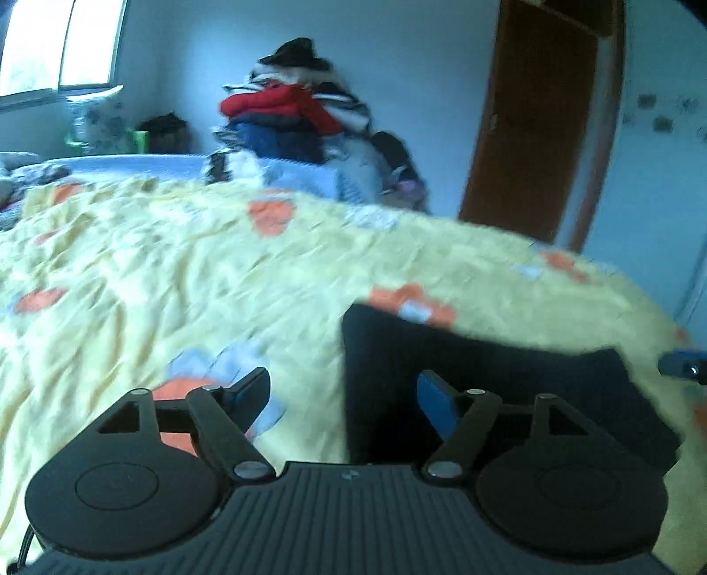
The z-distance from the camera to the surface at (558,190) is 2.011 m.
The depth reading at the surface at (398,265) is 0.431 m.
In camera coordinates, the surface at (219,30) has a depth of 1.696 m.
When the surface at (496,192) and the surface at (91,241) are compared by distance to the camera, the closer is the surface at (91,241).
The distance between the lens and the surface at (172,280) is 0.309 m.
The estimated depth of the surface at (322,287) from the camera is 0.353 m.
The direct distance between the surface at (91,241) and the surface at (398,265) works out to 0.439 m.
